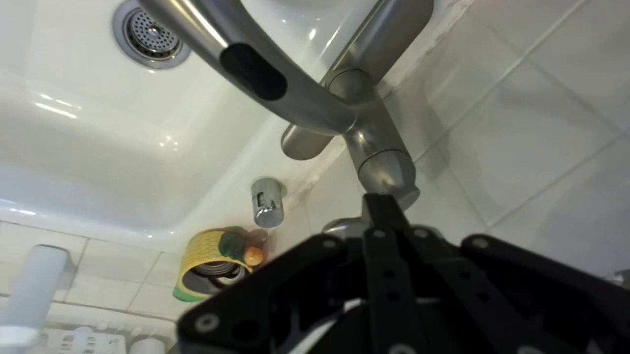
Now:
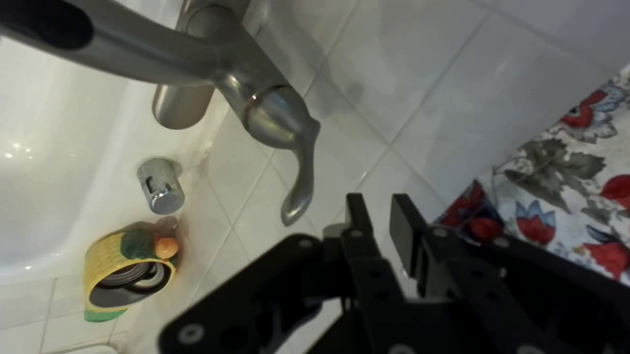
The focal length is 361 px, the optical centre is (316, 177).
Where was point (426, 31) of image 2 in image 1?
[548, 134]
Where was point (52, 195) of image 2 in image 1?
[181, 185]
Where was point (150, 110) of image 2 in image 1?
[279, 140]
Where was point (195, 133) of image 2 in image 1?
[307, 166]
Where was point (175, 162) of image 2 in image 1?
[283, 186]
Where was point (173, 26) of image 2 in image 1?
[319, 80]
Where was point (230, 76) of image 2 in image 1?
[359, 133]
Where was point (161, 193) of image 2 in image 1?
[267, 209]
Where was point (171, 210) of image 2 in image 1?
[270, 225]
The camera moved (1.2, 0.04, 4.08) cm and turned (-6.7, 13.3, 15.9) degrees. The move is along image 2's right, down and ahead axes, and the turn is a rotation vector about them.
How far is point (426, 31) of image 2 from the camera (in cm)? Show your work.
In image 1: (548, 134)
Lens distortion: small
With the camera's turn undone = (548, 134) rotated by (6.7, -13.3, -15.9) degrees = (425, 51)
Shift in y = 51 - 31 = 20 px
Pixels from centre = 51 - 177 = -126 px
Depth = (focal length × move down - pixels from centre × move ahead) / shift = (361 × 0.04 - (-126) × 4.08) / 20 = (14.44 - (-514.08)) / 20 = 528.52 / 20 = 26.4 cm
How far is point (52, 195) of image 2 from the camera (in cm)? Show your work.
In image 1: (181, 185)
Lens distortion: small
With the camera's turn undone = (181, 185) rotated by (6.7, -13.3, -15.9) degrees = (78, 195)
Shift in x = 78 - 52 = 26 px
Pixels from centre = 78 - 316 = -238 px
Depth = (focal length × move right - pixels from centre × move ahead) / shift = (361 × 1.2 - (-238) × 4.08) / 26 = (433.2 - (-971.04)) / 26 = 1404.24 / 26 = 54.0 cm
